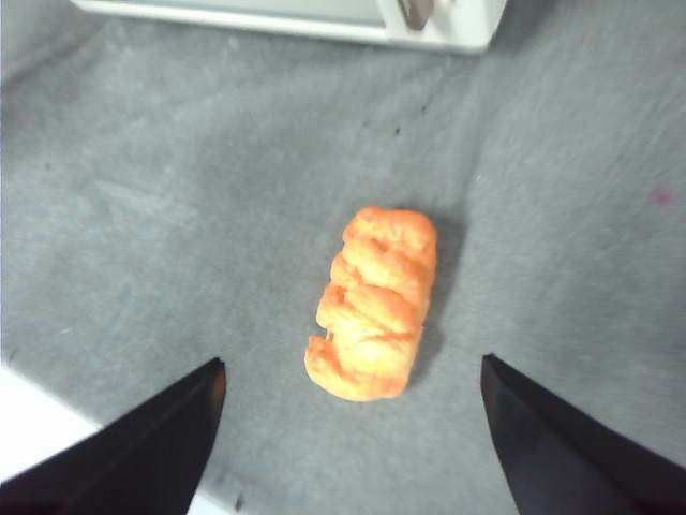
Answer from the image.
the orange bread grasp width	5.7 centimetres
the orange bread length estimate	10.5 centimetres
